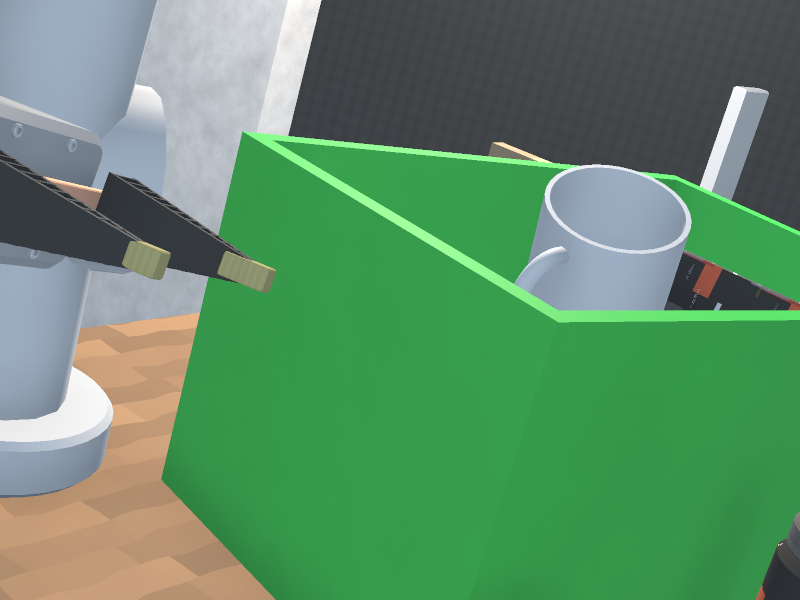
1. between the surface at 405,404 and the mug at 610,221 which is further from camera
I'd go with the mug at 610,221.
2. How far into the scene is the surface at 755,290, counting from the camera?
Somewhere near 80.3 cm.
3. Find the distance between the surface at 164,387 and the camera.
About 93.9 cm.
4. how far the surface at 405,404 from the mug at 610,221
Roughly 23.4 cm in a straight line.
